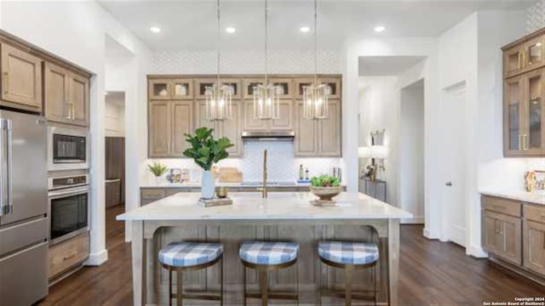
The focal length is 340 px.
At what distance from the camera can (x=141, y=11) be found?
174 inches

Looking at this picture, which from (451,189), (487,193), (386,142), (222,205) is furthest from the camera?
(386,142)

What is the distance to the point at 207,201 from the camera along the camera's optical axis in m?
2.97

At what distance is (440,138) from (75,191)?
517 centimetres

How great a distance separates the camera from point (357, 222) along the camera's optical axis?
2.62m

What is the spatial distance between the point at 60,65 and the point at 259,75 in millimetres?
3006

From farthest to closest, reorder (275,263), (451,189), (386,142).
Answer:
1. (386,142)
2. (451,189)
3. (275,263)

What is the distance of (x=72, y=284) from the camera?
11.8 feet

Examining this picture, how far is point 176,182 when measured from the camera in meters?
5.86

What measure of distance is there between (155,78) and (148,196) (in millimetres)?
2002

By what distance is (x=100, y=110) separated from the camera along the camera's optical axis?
4.29m

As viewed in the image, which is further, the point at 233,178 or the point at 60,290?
the point at 233,178

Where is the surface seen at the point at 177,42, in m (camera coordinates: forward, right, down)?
(5.64, -1.56, -1.83)

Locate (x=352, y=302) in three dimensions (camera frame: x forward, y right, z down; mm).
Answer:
(2945, 684, 1285)

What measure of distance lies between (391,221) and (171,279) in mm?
1818

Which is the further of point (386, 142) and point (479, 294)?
point (386, 142)

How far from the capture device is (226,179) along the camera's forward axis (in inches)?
233

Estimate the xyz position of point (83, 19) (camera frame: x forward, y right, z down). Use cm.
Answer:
(395, -218, -154)

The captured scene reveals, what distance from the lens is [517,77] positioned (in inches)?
162

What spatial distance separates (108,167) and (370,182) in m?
6.71

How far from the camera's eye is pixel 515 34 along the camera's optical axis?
4.48 meters

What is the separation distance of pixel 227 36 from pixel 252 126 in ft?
4.89

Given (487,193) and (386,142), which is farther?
(386,142)
